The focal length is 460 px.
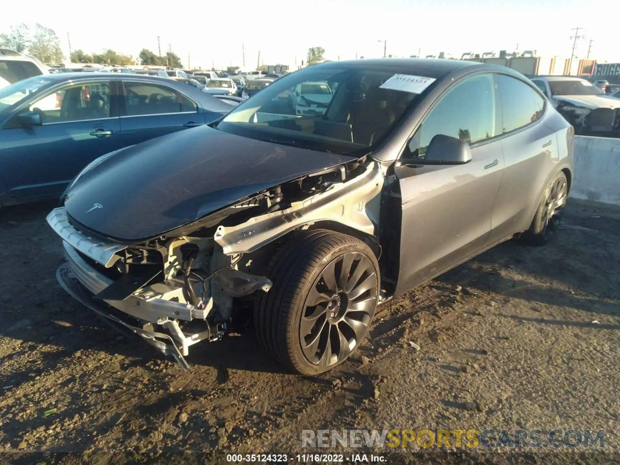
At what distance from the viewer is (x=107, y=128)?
5.41 m

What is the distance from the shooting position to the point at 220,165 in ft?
9.00

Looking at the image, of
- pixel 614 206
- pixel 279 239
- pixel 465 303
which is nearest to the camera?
pixel 279 239

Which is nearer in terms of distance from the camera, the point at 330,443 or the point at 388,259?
the point at 330,443

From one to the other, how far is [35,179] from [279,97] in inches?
118

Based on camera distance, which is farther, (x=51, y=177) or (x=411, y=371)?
(x=51, y=177)

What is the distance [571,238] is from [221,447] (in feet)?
14.6

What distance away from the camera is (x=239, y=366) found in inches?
109

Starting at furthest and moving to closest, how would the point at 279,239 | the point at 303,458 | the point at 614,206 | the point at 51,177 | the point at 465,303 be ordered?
1. the point at 614,206
2. the point at 51,177
3. the point at 465,303
4. the point at 279,239
5. the point at 303,458

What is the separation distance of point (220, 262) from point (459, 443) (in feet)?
4.86

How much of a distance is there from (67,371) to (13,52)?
10956mm

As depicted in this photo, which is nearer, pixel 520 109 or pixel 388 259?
pixel 388 259

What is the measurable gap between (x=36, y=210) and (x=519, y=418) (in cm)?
545

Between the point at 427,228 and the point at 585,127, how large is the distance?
1129 cm

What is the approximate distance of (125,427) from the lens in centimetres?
227

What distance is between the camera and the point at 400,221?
2799 millimetres

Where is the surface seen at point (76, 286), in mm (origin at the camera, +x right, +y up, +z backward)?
(-1379, -321, -2697)

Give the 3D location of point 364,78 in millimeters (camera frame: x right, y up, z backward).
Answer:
(415, 1177, -3488)

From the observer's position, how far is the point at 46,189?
502cm

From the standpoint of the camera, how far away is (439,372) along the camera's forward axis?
2771 millimetres

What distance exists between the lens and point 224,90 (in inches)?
778

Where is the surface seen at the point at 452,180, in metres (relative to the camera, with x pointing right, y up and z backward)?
(0.96, 0.35, -3.08)

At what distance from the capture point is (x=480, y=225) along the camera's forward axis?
3480mm
